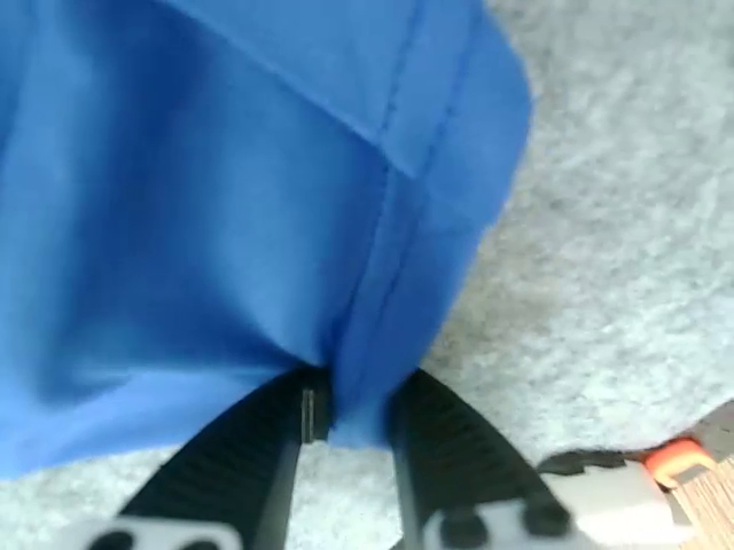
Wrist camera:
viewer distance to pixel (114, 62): 7.5cm
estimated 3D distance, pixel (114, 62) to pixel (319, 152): 3.3cm
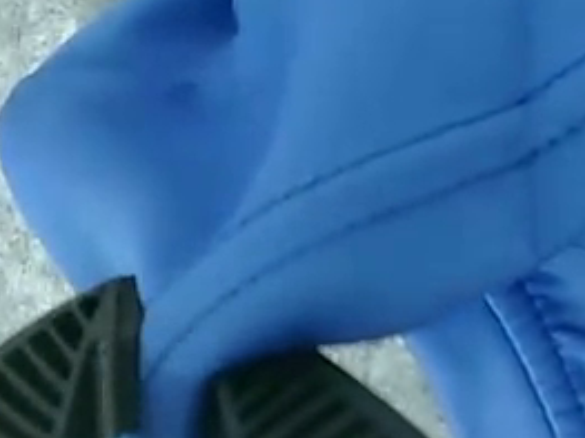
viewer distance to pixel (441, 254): 11.5cm
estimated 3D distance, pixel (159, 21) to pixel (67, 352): 8.3cm
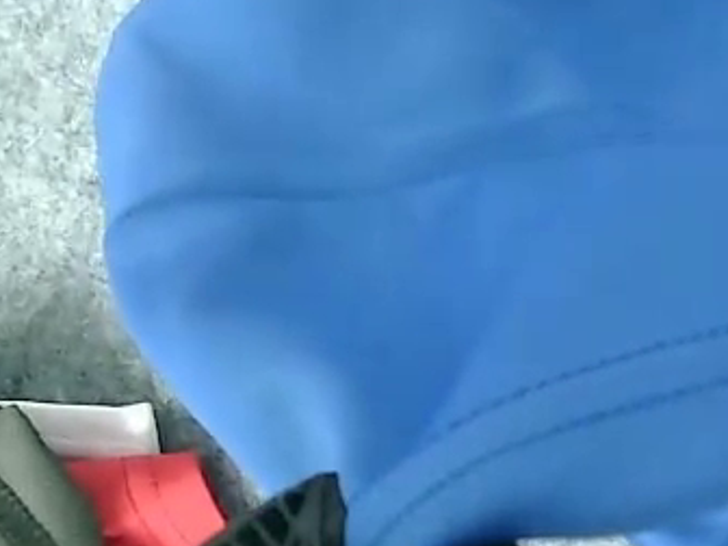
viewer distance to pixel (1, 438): 20.9cm
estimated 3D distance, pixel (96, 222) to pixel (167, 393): 4.6cm
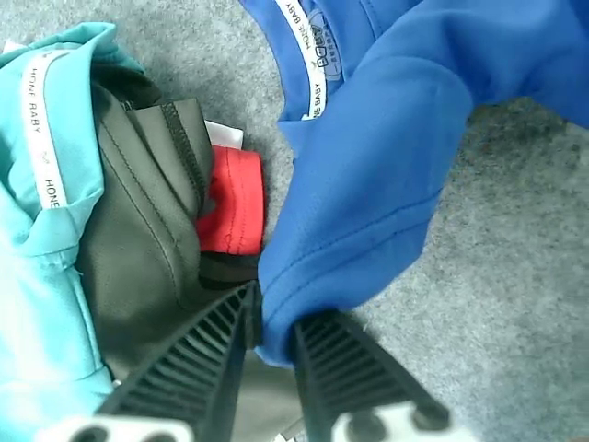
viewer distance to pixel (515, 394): 22.0cm
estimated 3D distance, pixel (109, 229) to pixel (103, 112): 5.4cm
